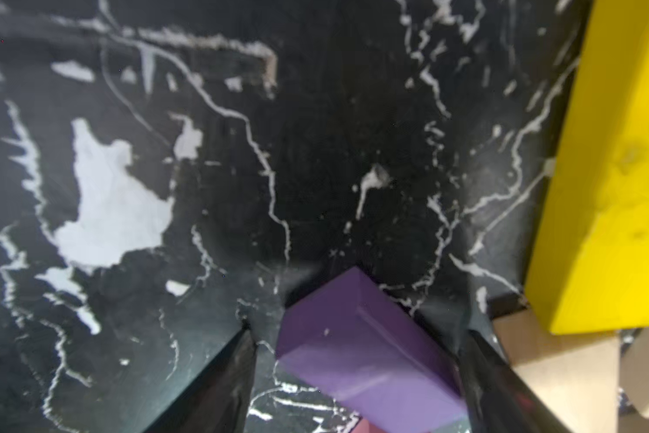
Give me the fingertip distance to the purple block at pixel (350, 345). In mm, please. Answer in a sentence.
The gap between the jaw tips and the purple block at pixel (350, 345) is about 22mm.
